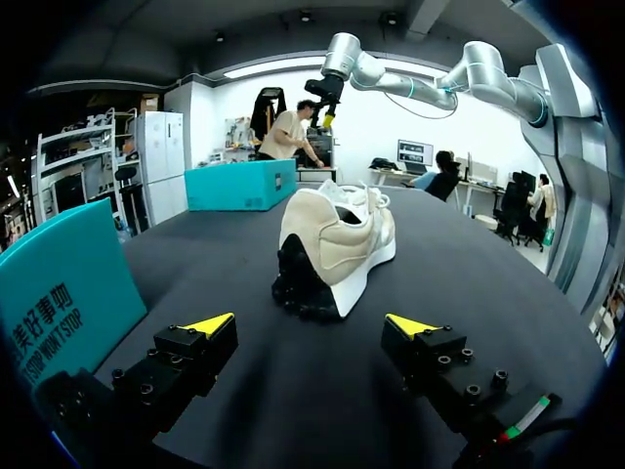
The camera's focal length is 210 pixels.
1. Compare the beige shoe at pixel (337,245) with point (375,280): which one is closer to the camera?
beige shoe at pixel (337,245)
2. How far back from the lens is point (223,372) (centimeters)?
13.0
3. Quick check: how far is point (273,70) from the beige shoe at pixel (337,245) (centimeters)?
384.2
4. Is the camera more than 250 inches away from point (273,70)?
No
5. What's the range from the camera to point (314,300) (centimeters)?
18.7
